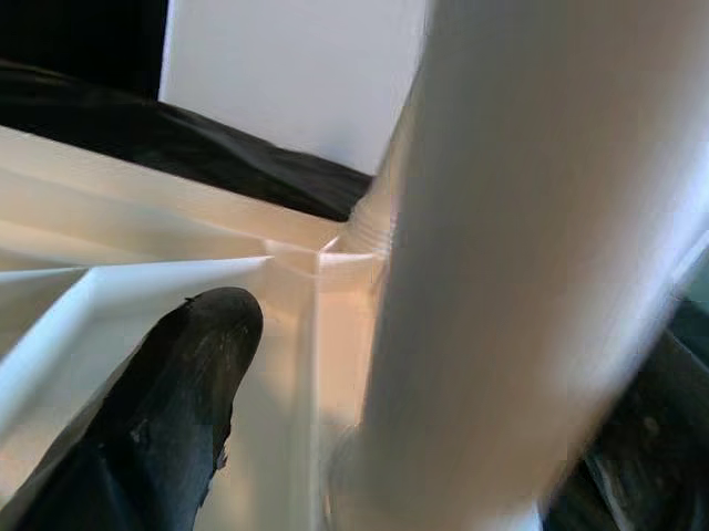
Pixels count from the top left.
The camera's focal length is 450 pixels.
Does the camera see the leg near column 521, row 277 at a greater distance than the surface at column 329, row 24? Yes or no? No
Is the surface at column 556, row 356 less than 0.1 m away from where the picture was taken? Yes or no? Yes
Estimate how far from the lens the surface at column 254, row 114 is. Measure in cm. 58.7 cm
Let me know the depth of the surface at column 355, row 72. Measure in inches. 22.4 in
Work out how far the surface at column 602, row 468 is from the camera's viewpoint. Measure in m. 0.066 m
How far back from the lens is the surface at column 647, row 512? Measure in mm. 61 mm
